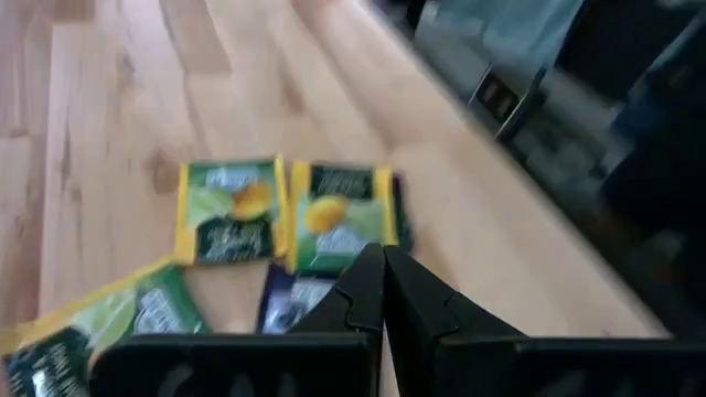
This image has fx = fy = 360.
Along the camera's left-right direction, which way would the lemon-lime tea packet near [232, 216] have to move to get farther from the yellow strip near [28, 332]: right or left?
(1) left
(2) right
(2) right
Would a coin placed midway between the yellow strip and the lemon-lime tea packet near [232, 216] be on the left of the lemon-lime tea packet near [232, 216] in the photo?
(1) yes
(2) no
(1) yes
